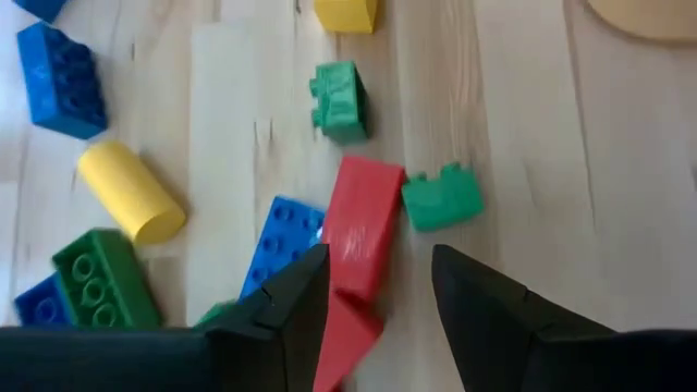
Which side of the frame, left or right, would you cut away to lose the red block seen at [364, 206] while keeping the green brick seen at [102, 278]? Right.
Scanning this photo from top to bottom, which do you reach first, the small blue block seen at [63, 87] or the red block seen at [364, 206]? The small blue block.
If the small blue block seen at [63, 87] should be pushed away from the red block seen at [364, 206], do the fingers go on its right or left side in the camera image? Right.
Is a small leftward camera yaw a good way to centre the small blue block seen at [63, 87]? Yes.
